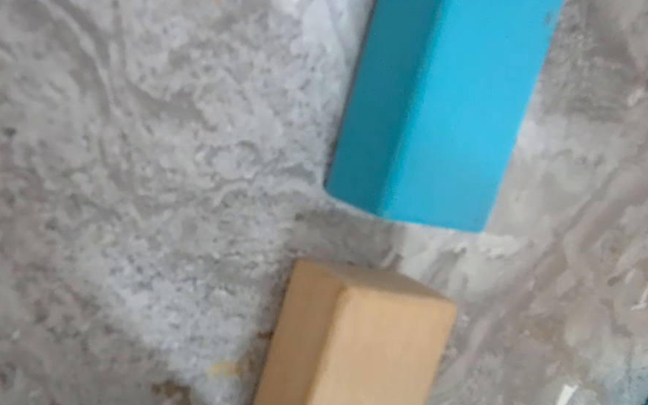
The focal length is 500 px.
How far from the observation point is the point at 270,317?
0.308ft

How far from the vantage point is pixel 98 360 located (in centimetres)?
7.3

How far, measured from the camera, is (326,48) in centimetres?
8.5

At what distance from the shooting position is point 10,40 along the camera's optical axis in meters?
0.05

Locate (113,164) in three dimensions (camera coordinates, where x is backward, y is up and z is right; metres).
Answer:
(-0.066, 0.005, -0.030)

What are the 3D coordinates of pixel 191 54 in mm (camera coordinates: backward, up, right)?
(-69, 20, -20)

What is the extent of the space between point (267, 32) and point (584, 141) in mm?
103

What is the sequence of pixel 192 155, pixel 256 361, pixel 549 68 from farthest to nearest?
pixel 549 68 > pixel 256 361 > pixel 192 155

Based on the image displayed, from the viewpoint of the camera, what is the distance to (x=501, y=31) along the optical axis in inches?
3.48

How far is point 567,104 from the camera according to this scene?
0.14m

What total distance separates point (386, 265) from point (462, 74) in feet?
0.14

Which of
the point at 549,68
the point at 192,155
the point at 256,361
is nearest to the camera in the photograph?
the point at 192,155

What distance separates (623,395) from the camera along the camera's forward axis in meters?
0.22

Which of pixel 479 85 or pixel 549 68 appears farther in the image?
pixel 549 68

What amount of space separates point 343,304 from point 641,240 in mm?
144

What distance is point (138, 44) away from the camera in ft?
0.21

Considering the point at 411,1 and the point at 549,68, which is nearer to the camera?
the point at 411,1

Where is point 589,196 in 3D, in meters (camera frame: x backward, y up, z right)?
(-0.159, 0.001, 0.070)

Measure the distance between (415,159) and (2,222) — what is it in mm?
62

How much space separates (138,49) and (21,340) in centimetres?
4.2

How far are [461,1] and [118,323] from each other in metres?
0.07

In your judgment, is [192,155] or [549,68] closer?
[192,155]

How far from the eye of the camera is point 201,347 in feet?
0.28
